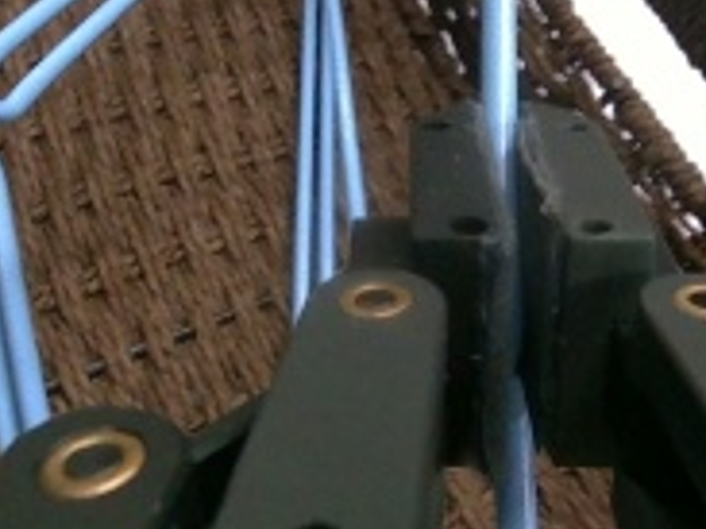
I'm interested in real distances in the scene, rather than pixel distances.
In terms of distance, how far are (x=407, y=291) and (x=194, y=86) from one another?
201 mm

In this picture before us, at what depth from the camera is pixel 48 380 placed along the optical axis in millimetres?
211

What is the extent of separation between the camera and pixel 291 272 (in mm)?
242

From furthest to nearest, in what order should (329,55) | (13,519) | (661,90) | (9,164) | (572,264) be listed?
(661,90) > (329,55) > (9,164) > (572,264) > (13,519)

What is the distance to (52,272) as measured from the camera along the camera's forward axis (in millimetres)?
224

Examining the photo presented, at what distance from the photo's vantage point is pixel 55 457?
0.066 metres

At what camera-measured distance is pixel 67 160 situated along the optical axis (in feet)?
0.791

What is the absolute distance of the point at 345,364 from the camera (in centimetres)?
7.1

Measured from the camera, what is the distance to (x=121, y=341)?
22.0 cm

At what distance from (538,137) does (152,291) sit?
14.6cm

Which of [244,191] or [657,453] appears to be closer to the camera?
[657,453]

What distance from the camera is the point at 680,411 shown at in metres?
0.068

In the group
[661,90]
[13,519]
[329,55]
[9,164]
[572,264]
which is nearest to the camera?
[13,519]

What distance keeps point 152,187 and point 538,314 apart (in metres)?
0.173

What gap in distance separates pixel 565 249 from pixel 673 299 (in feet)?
0.040

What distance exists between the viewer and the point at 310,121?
262 mm

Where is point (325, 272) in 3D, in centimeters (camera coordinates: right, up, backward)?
(-0.7, -0.2, -24.1)

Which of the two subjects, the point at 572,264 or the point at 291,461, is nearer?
the point at 291,461

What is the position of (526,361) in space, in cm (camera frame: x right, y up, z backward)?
(2.0, -1.1, -9.7)

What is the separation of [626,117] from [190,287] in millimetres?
132

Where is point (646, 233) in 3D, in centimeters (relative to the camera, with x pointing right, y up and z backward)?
(3.1, 0.3, -8.4)

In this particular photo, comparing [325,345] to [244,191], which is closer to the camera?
[325,345]

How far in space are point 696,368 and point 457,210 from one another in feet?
0.112
